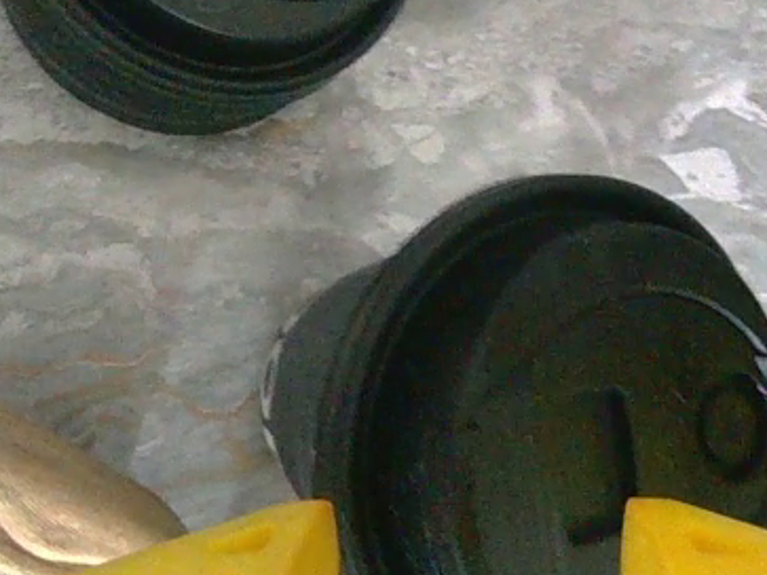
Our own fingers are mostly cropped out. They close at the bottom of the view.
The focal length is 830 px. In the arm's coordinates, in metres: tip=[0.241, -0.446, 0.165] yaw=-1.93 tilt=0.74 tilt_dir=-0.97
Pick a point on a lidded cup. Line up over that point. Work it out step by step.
Lidded cup: at (563, 447)
Spot straight below the gripper: (403, 514)
Gap right in the image ≈ 0.022 m
Gap up in the image ≈ 0.008 m
Image right, in the arm's axes = (cos(yaw), sin(yaw)) = (cos(-1.93), sin(-1.93)) = (-0.352, -0.936)
Image up, in the arm's axes = (-sin(yaw), cos(yaw)) = (0.936, -0.352)
Move = gap right × image right + gap up × image up = 0.022 × (-0.352, -0.936) + 0.008 × (0.936, -0.352) = (0.000, -0.023) m
New position = tip + move = (0.241, -0.446) + (0.000, -0.023) = (0.241, -0.469) m
Length of the move = √(0.000² + (-0.023)²) = 0.023 m
Lined up before moving (within 0.02 m)? 0.023 ≥ 0.02, so no
